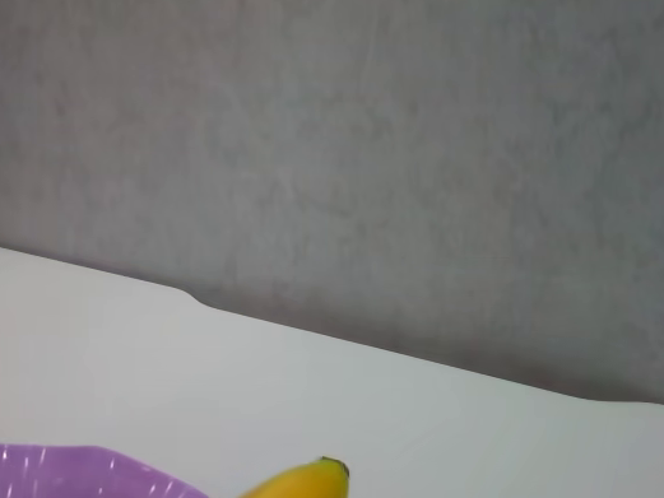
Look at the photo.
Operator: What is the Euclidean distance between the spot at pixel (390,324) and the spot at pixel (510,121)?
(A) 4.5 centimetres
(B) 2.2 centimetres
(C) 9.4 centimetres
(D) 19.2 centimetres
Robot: D
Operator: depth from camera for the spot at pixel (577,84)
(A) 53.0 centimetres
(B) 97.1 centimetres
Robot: A
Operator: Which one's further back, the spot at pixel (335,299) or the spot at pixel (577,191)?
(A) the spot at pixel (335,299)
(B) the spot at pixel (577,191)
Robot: A
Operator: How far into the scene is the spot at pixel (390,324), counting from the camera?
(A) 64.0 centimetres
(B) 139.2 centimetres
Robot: A
